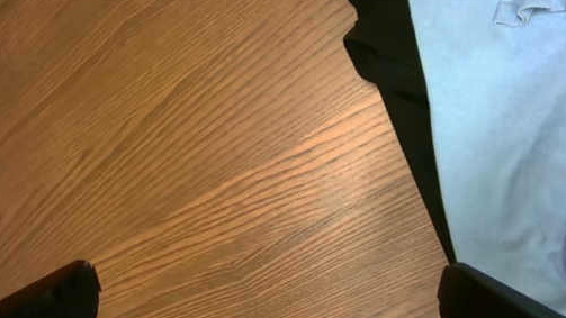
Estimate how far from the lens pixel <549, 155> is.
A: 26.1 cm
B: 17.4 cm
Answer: A
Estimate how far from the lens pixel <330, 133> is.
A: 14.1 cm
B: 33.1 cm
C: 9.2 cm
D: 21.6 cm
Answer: B
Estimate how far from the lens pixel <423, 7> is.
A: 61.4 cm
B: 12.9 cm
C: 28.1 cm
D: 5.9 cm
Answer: C
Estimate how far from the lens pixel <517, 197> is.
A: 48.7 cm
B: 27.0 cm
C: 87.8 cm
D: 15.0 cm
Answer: B
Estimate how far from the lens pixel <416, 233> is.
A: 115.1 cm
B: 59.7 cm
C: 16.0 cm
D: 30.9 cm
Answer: D
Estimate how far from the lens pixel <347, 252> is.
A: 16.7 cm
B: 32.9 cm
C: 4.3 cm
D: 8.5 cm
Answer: B
